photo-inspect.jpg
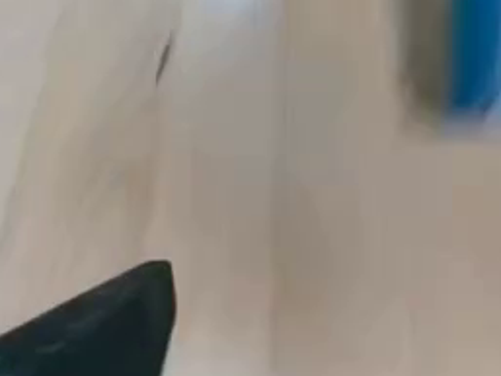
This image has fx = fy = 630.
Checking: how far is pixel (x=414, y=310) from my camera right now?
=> Close to 24.7cm.
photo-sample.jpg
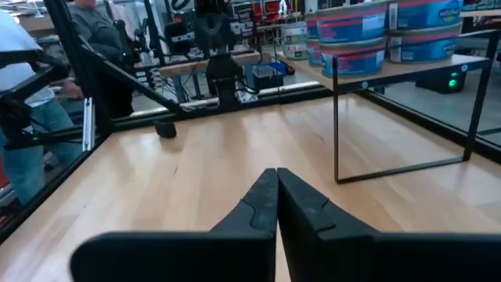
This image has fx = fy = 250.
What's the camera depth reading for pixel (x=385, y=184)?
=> 34.5cm, roughly.
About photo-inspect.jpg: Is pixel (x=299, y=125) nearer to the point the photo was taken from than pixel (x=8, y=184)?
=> No.
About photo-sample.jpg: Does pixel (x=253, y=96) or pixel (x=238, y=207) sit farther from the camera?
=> Pixel (x=253, y=96) is further.
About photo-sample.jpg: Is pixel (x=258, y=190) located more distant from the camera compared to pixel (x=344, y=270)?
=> Yes.
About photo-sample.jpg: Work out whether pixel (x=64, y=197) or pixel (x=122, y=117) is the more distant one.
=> Probably pixel (x=122, y=117).
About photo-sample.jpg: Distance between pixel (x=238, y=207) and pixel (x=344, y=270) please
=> approx 3.4cm
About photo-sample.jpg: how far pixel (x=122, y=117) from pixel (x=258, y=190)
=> Around 77.0cm.
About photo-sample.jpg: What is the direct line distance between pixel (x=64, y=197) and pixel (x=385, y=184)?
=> Around 51.1cm, point to point.
